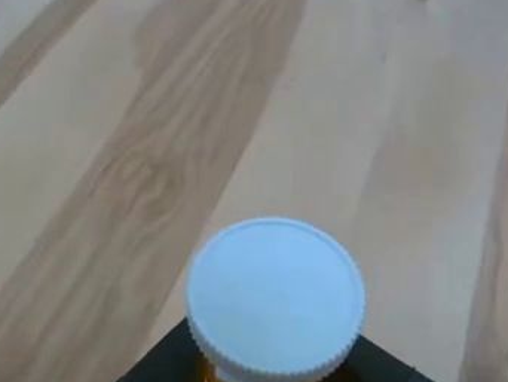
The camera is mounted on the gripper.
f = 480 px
### Quick check: width of the white cap? No need to be exact.
3 cm

### What's the camera depth reading for the white cap? No need to be exact.
7 cm

